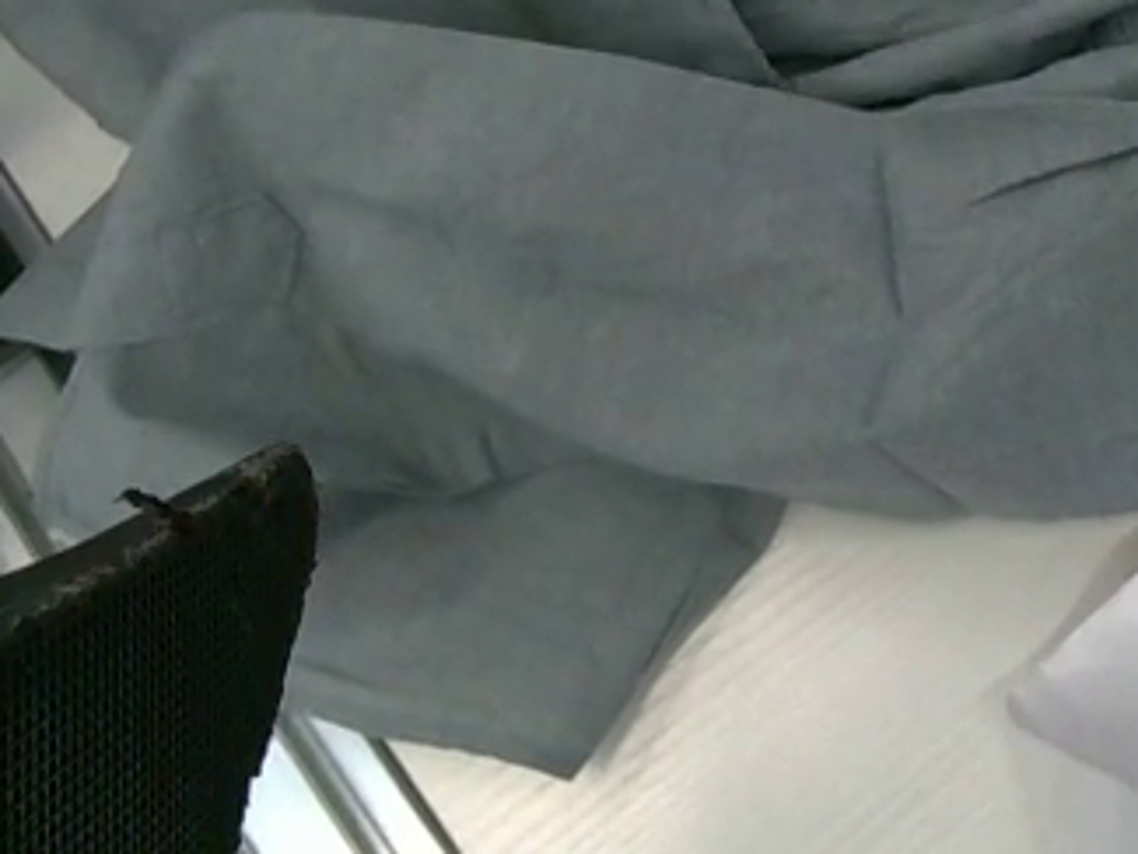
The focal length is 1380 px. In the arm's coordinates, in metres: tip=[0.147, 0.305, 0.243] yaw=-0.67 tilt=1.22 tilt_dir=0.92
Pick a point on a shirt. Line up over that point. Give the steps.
Shirt: at (695, 243)
Where the gripper would land: (781, 657)
Gap right in the image: about -0.017 m
Gap up in the image: about 0.082 m
Image right, in the arm's axes = (cos(yaw), sin(yaw)) = (cos(-0.67), sin(-0.67)) = (0.784, -0.621)
Image up, in the arm's axes = (-sin(yaw), cos(yaw)) = (0.621, 0.784)
Move = gap right * image right + gap up * image up = -0.017 * (0.784, -0.621) + 0.082 * (0.621, 0.784) = (0.038, 0.075) m
Target = tip + move = (0.147, 0.305) + (0.038, 0.075) = (0.185, 0.380) m
Length of the move = sqrt(0.038^2 + 0.075^2) = 0.084 m
Lined up to begin with (within 0.02 m)? 0.084 >= 0.02, so no
